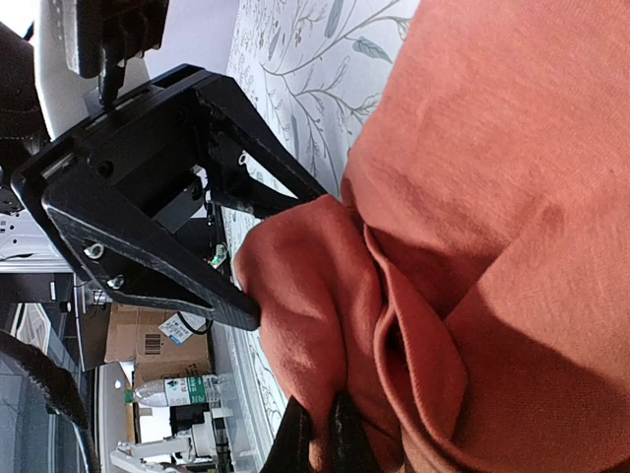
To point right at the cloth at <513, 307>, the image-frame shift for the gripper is up.
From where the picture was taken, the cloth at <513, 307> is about 4.8 cm away.
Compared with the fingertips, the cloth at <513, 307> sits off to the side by 3.1 cm to the right.
